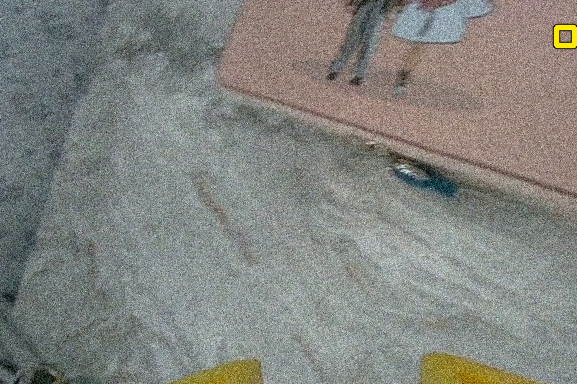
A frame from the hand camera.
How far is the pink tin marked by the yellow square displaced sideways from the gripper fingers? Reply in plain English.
72 millimeters right or so.
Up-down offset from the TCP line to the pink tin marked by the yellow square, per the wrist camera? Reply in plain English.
Jog 49 millimeters up.
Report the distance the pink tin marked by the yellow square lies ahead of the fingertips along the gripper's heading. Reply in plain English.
Approx. 94 millimeters.
